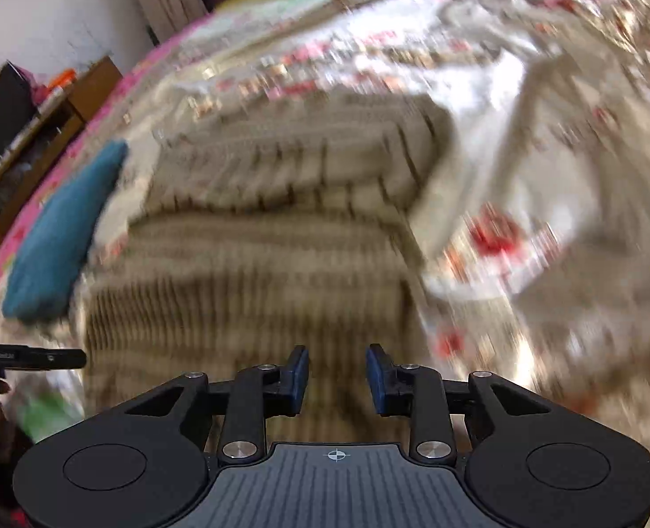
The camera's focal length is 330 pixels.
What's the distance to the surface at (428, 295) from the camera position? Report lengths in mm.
211 millimetres.
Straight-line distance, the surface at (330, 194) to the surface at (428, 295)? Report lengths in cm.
12.5 centimetres.
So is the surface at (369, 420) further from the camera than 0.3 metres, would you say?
No.
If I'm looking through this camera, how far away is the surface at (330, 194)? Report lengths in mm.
281 millimetres.
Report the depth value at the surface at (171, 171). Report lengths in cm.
37.8 centimetres.
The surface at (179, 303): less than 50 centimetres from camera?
Yes.
